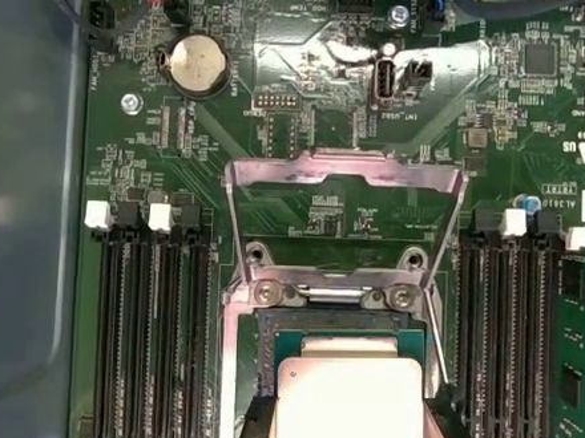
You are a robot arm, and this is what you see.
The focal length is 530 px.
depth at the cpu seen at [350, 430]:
153 mm.
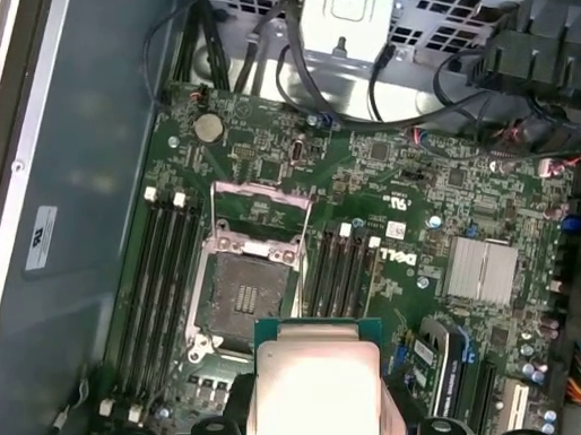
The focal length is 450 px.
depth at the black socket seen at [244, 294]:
318 mm.
